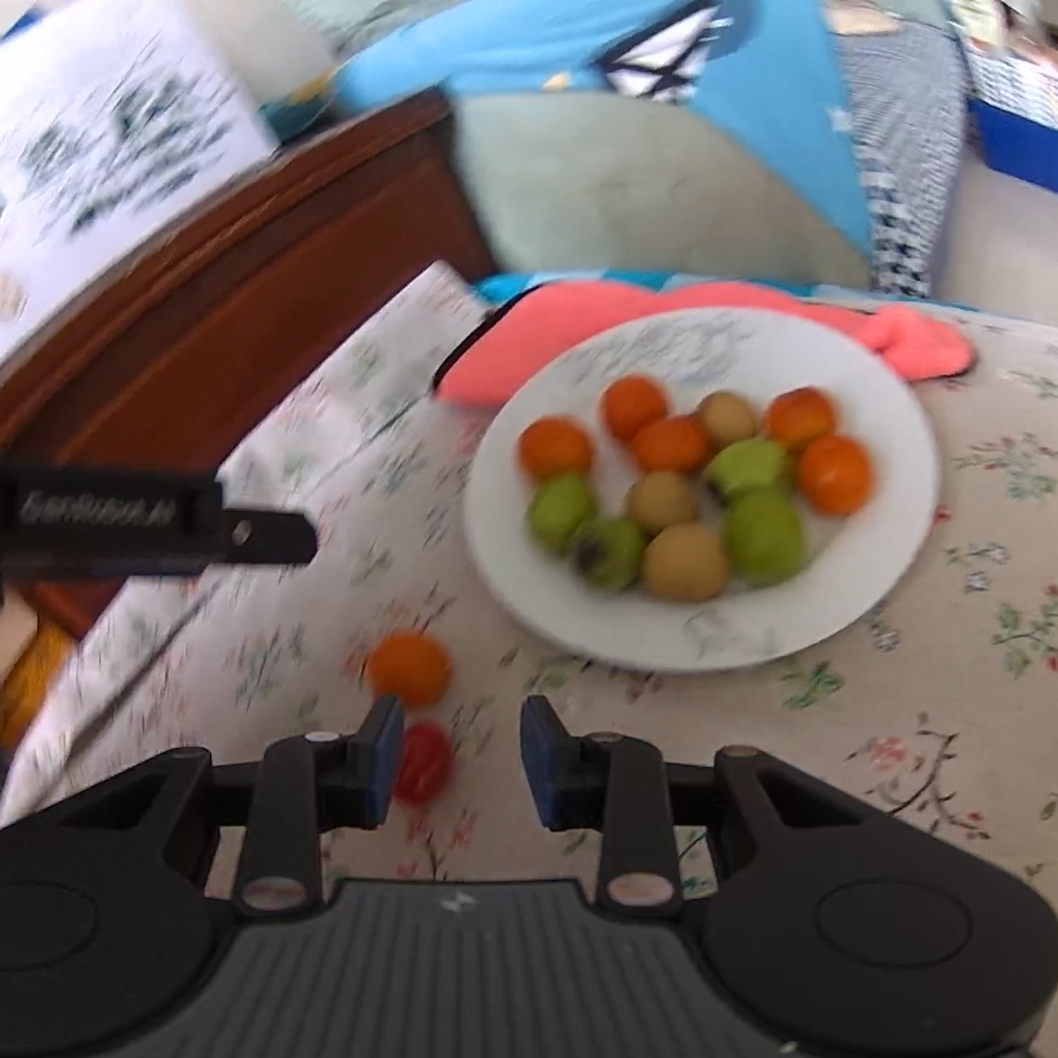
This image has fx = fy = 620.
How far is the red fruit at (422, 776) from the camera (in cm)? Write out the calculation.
True size ~ 3.1 cm
Edges: (417, 808), (433, 721)
Size in the image = sqrt((433 - 417)**2 + (808 - 721)**2) = 88 px
Depth = focal length * true size / size in the image = 620 * 3.1 / 88 = 21.8 cm
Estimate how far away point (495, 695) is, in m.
0.229
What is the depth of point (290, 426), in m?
0.386
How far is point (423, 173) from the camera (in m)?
0.425
